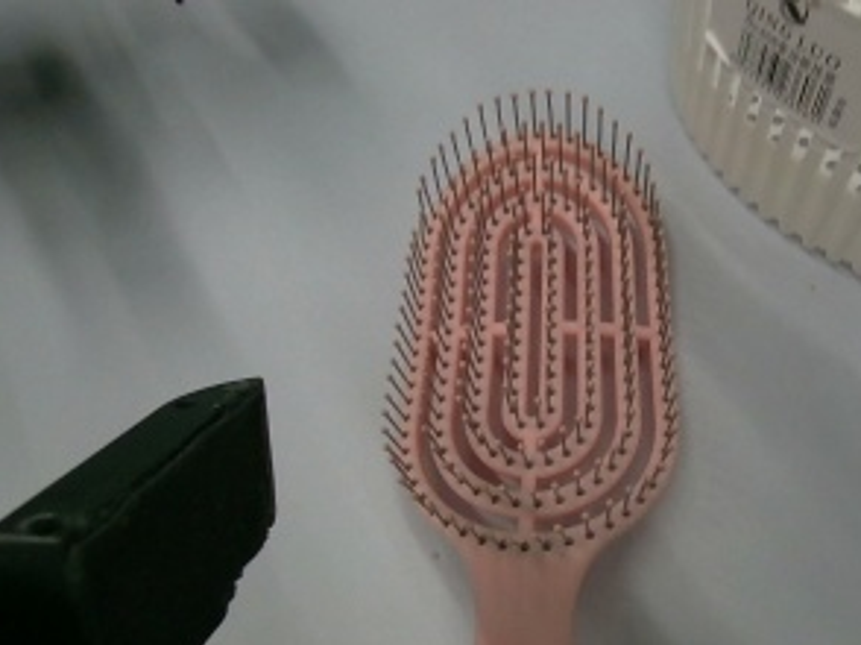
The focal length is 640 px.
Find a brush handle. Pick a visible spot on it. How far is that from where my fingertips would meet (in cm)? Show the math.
Where the fingertips would meet: pixel (567, 388), depth: about 11.2 cm
Brush handle: pixel (525, 587), depth: about 13.3 cm
Forward = object depth - fingertip depth = 13.3 - 11.2 = 2.1 cm
Right of the fingertips: about -0.7 cm
Down from the fingertips: about 4.3 cm
Total distance = sqrt(forward^2 + right^2 + down^2) = sqrt(2.1^2 + (-0.7)^2 + 4.3^2) = 4.8 cm
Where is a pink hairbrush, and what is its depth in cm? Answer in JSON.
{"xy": [534, 400], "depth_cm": 16.0}
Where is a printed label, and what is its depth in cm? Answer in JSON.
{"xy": [812, 51], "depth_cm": 13.1}
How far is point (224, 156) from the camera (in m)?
0.225
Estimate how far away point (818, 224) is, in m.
0.168
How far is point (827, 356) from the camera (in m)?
0.169
